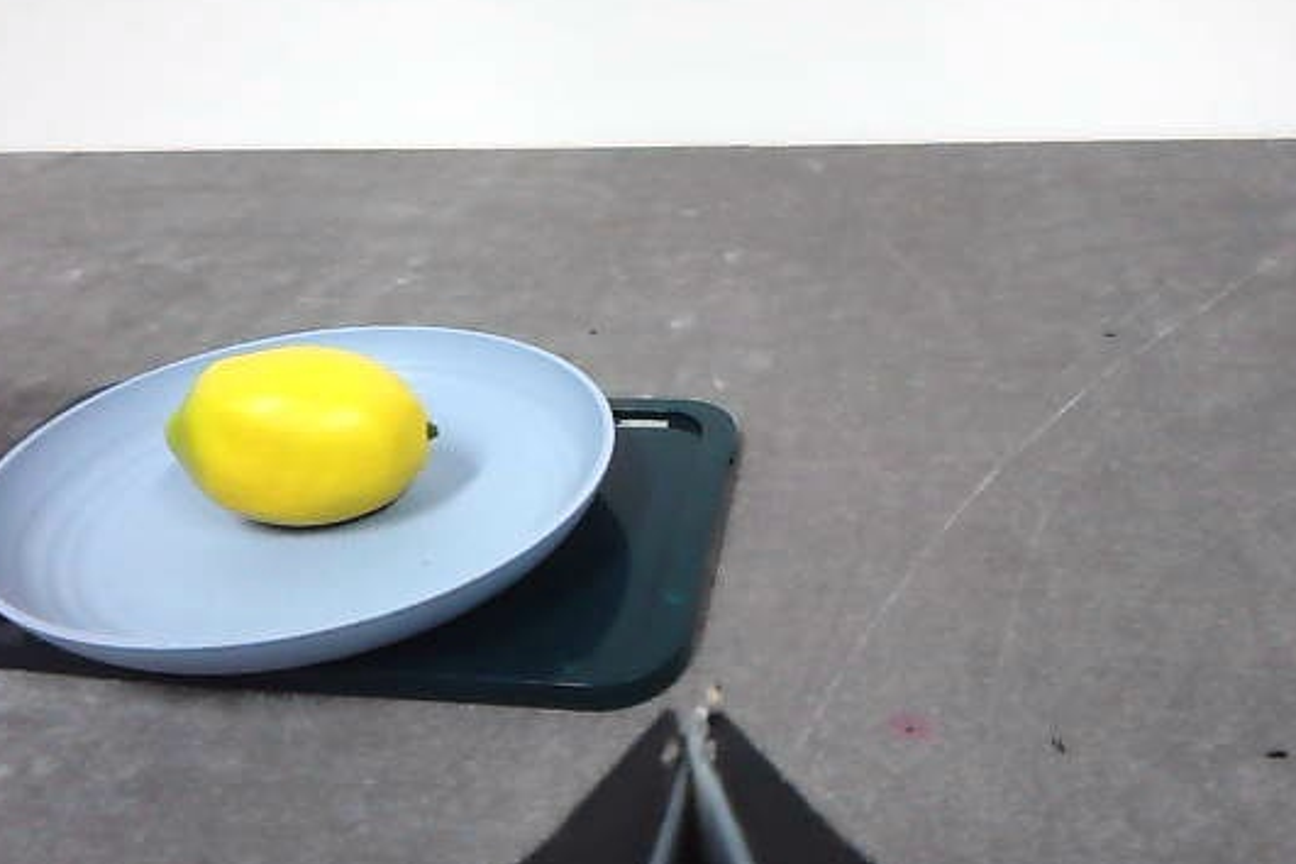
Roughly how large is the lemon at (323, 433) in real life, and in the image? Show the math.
Physical size ≈ 7.6 cm
Edges: (173, 452), (427, 420)
Size in pixels = √((427 - 173)² + (452 - 420)²) = 256 px
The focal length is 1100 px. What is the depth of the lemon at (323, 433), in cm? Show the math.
Depth = focal length × physical size / size in pixels = 1100 × 7.6 / 256 = 32.7 cm
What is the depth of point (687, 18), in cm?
68.3
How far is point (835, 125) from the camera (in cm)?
70.8
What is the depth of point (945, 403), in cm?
42.8
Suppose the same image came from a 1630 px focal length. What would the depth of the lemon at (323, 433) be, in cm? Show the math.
Depth = focal length × physical size / size in pixels = 1630 × 7.6 / 256 = 48.4 cm
